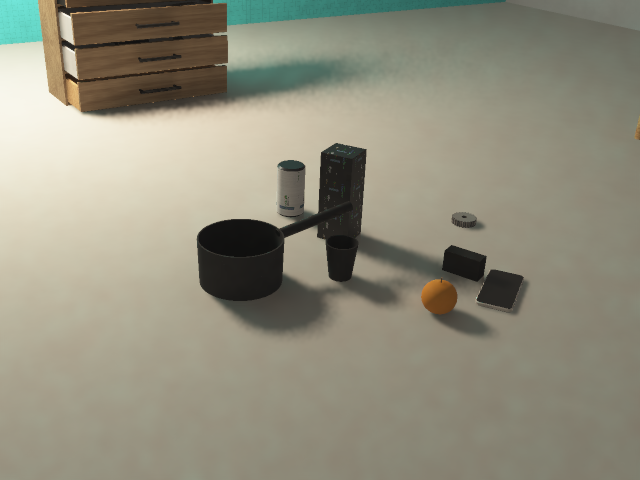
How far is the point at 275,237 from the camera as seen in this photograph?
5.003ft

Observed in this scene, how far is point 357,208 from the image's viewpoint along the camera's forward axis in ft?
5.479

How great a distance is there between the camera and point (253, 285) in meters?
1.430

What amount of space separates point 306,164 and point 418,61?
4.511ft

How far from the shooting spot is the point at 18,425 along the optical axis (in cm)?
110.4

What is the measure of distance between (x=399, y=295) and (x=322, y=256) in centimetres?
21.4

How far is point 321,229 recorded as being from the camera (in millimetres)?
1683

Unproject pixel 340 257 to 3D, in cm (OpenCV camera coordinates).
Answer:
(4.0, 3.4, 148.9)

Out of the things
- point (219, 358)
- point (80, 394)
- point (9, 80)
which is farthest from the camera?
point (9, 80)

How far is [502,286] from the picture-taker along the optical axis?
1.516 meters

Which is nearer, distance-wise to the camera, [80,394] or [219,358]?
[80,394]

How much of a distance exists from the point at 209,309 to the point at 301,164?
1.622ft

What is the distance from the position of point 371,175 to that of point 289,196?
36.6 cm

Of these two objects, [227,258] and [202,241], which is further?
[202,241]

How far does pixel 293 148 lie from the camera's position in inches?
87.23

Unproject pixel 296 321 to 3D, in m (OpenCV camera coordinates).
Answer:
(-0.043, 0.149, 1.385)

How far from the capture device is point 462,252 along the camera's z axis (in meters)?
1.557

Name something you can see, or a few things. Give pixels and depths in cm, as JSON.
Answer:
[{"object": "box", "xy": [464, 263], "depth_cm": 154.6}, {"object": "can", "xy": [290, 188], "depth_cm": 175.0}]
